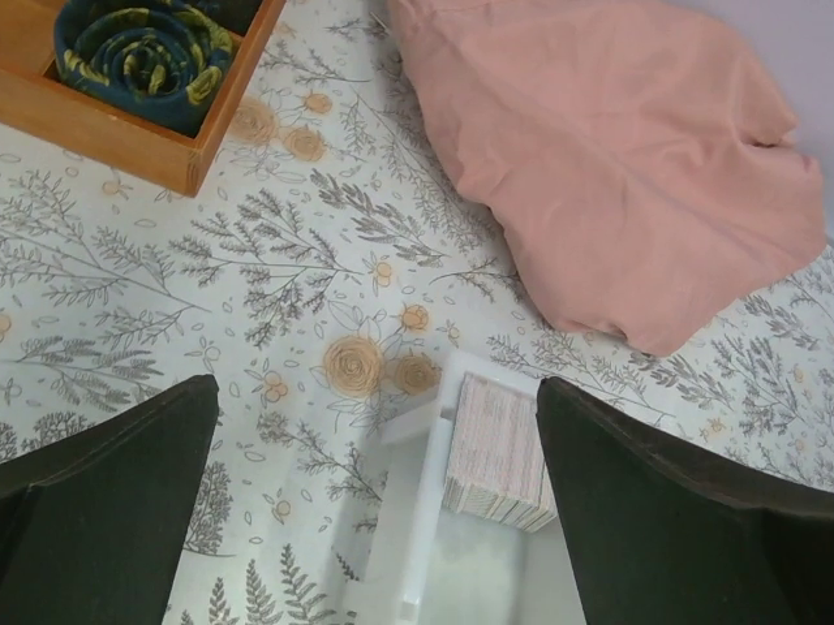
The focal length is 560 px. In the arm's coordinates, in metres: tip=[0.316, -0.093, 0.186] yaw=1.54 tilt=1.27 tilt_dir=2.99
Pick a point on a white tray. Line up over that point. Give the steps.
White tray: pixel (467, 572)
Going straight down, the gripper lands at: (263, 466)
Gap right in the picture ≈ 0.124 m
Gap up in the picture ≈ -0.055 m
Picture right, in the arm's axes = (cos(yaw), sin(yaw)) = (cos(1.54), sin(1.54)) = (0.031, 1.000)
Picture up, in the arm's axes = (-sin(yaw), cos(yaw)) = (-1.000, 0.031)
Move = gap right × picture right + gap up × picture up = 0.124 × (0.031, 1.000) + (-0.055) × (-1.000, 0.031) = (0.059, 0.122) m
Goal = tip + move = (0.316, -0.093) + (0.059, 0.122) = (0.375, 0.029) m
Distance to move = √(0.059² + 0.122²) = 0.136 m
Lined up already (within 0.02 m)? 0.136 ≥ 0.02, so no
